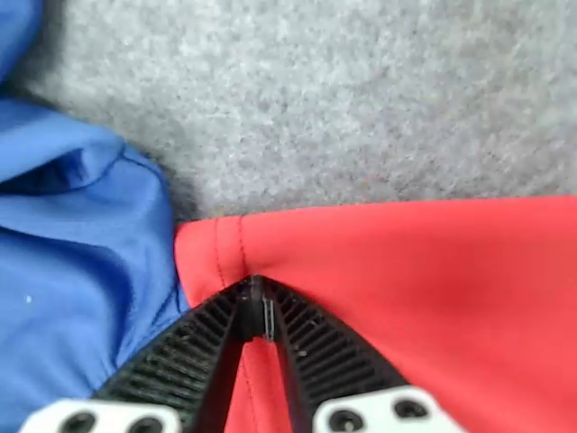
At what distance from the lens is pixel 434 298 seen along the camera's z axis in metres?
0.113

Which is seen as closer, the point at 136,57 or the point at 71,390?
the point at 136,57

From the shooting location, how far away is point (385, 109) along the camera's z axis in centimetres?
10.6

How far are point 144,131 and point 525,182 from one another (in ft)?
0.337

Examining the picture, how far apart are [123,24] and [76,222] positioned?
5.0 centimetres

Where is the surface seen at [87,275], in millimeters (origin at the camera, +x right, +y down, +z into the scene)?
(-53, 17, 115)

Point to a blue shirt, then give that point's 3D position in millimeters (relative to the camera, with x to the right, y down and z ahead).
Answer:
[80,262], at (-54, 13, 113)

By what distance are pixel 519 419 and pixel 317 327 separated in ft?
0.229

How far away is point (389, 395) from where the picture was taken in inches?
2.98

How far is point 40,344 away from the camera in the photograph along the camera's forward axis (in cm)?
13.3

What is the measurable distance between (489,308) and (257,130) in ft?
0.261

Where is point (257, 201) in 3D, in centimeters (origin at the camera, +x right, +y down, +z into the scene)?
(-0.6, -0.3, 11.5)

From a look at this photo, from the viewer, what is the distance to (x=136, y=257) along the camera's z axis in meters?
0.113

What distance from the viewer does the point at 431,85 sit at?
10.4 centimetres

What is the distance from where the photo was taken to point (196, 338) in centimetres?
9.6

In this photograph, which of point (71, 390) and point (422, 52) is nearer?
point (422, 52)

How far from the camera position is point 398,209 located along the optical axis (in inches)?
4.23

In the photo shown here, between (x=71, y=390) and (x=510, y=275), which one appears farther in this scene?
(x=71, y=390)
